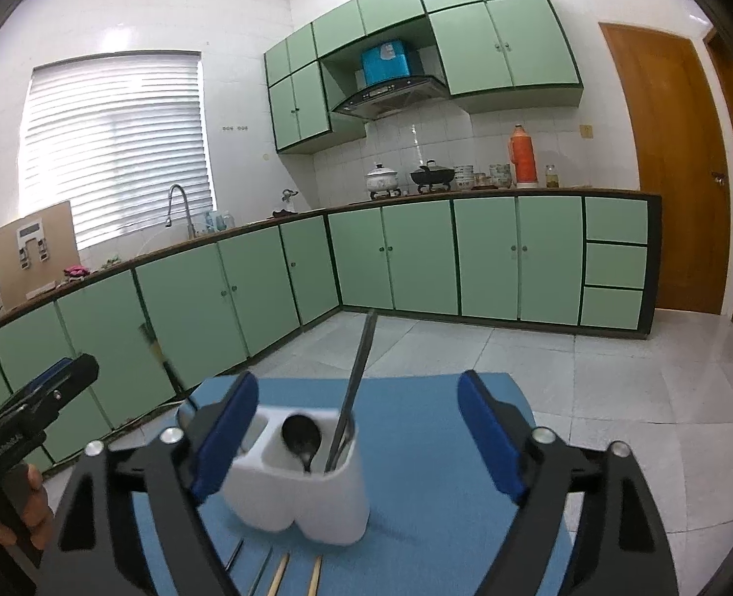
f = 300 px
**which one is more distant the long utensil at <354, 383> or the spot at <487, 349>**
the spot at <487, 349>

**i need the depth for the black spoon at <301, 438>**
0.24 m

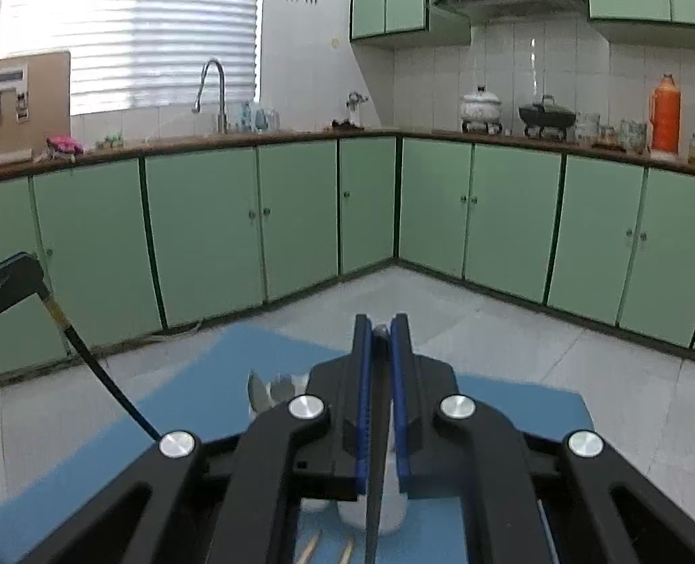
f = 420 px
**which one is more distant the orange thermos at <666, 113> or the spot at <395, 38>**
the spot at <395, 38>

**i need the depth for the tiled floor at <681, 392>**
1.12 m

